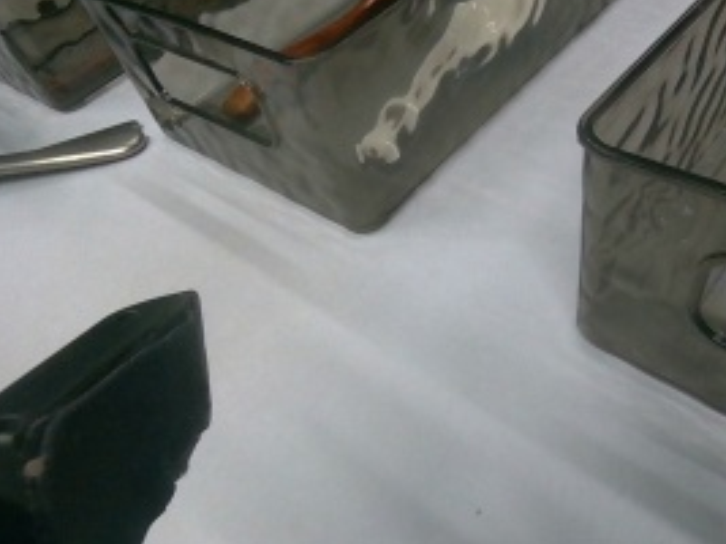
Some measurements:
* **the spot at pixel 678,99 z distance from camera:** 0.162 metres
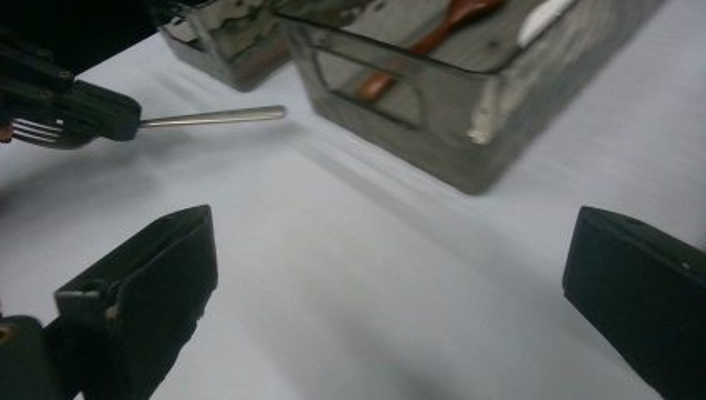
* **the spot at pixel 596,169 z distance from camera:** 0.189 metres
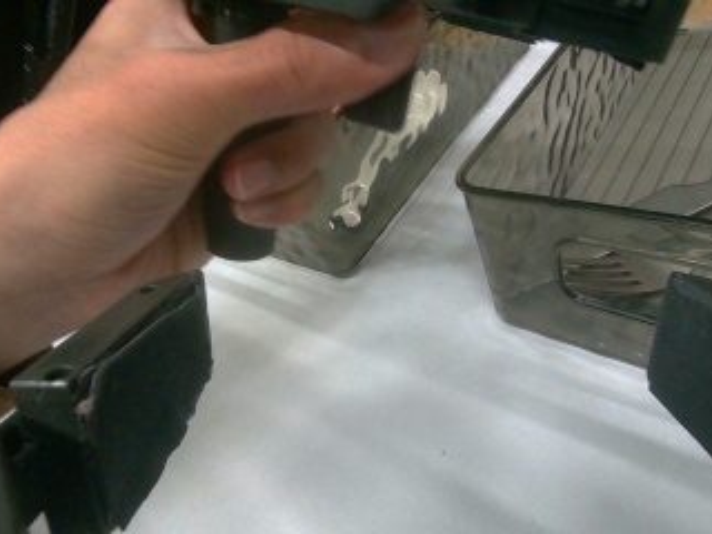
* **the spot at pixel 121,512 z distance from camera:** 0.065 metres
